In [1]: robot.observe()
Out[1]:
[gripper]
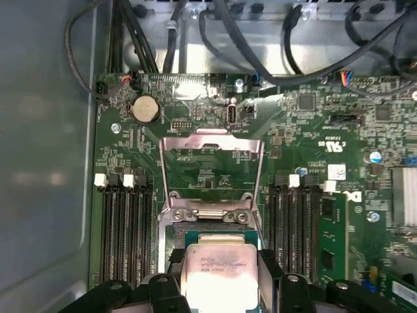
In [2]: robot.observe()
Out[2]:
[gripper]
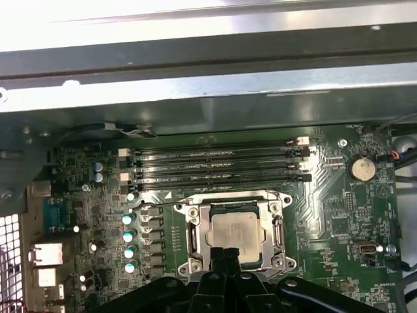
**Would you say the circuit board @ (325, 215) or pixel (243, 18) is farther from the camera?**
The circuit board @ (325, 215)

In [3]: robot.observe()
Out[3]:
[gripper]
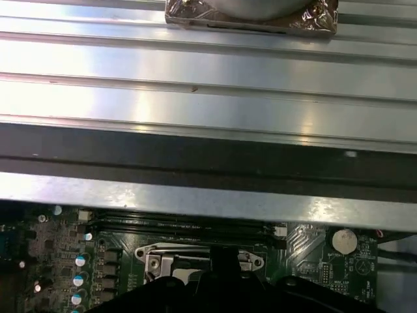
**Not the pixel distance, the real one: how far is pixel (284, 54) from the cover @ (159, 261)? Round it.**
0.21 meters

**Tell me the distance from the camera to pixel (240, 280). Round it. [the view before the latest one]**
0.11 meters

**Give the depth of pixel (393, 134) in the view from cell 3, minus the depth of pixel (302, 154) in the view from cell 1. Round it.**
0.04 meters

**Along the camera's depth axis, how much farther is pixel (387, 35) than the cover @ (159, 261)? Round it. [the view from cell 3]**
0.04 meters

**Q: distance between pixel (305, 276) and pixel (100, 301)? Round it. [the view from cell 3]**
0.16 meters

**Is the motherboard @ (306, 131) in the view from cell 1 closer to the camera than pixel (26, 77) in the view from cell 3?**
Yes

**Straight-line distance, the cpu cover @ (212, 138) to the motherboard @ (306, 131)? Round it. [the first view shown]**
0.07 meters

